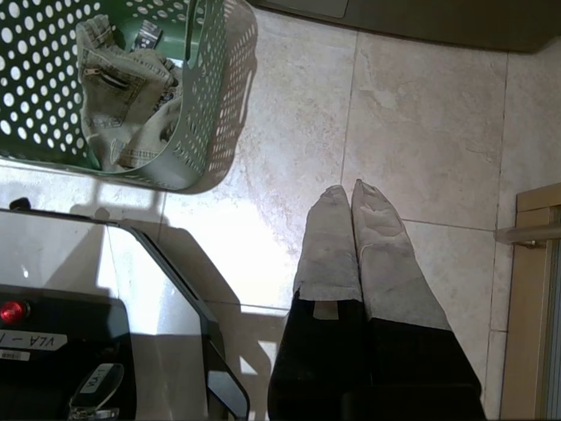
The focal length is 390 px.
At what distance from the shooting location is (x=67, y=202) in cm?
77.3

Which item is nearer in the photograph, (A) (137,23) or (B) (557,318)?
(B) (557,318)

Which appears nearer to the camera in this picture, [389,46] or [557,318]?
[557,318]

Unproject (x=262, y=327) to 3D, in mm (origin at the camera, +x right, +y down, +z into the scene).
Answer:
(-33, 226, 758)

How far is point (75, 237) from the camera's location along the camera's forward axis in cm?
50.7

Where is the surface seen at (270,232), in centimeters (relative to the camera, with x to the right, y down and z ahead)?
(-1.9, 4.3, 77.8)

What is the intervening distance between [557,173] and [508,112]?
0.17 m

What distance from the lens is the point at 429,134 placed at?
797 mm

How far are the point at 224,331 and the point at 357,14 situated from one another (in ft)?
2.22

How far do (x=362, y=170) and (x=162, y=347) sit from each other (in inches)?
19.79

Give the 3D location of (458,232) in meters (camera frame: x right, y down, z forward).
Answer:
(0.372, 0.045, 0.777)

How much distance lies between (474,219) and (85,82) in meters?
0.79

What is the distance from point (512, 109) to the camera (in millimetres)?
802

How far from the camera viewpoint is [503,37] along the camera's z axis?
0.75 meters

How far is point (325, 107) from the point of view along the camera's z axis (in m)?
0.80

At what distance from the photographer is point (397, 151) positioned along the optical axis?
0.79 meters

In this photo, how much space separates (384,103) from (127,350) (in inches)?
25.57

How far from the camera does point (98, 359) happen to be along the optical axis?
492 millimetres

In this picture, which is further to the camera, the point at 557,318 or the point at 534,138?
the point at 534,138

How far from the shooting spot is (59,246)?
507 millimetres

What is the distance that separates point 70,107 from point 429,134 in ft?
2.25
